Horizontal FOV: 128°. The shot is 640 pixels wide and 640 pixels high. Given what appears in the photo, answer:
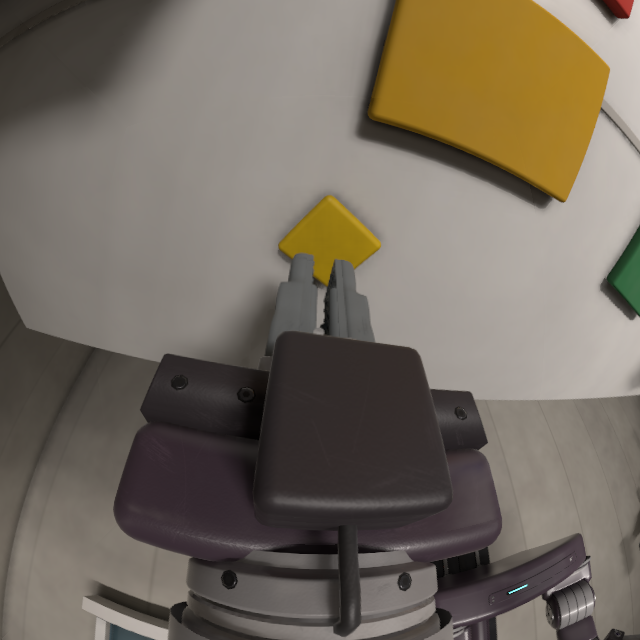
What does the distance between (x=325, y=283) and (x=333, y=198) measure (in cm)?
6.0

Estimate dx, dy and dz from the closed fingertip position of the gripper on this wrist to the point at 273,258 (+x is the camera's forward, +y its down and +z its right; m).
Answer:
(0.035, -0.019, -0.032)

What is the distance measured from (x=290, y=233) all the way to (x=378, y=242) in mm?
56

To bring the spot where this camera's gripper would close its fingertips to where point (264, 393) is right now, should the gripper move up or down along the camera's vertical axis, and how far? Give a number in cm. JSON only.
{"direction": "down", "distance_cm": 4.2}

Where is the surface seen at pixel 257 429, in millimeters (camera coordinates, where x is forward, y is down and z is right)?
(61, 25, -14)

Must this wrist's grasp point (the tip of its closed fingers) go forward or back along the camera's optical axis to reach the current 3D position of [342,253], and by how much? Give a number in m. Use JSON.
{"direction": "forward", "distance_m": 0.024}

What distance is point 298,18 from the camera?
89 mm

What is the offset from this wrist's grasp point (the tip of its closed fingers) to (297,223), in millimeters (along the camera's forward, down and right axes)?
(18, -38, -14)

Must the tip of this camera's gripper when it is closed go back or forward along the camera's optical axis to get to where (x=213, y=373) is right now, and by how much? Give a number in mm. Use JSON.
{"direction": "back", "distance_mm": 87}

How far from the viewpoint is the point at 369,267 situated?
0.196 m

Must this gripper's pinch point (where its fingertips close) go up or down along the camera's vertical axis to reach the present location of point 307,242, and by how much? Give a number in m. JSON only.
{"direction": "up", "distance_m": 0.026}

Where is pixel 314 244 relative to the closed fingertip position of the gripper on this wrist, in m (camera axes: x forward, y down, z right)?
(0.020, -0.024, -0.003)

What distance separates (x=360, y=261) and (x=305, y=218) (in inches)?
1.81

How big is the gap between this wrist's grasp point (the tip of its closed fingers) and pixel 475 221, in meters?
0.116

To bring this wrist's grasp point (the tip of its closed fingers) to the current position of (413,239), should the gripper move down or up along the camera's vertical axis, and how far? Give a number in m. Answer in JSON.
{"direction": "up", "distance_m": 0.031}

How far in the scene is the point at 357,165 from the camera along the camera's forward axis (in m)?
0.149

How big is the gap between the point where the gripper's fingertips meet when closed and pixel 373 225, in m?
0.054

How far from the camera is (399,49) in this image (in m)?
0.091

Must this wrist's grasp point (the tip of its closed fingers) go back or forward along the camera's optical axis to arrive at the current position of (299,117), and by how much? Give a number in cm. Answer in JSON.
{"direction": "back", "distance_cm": 2.7}

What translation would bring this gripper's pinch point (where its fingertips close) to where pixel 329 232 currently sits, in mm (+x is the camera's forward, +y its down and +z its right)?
(14, -31, 6)
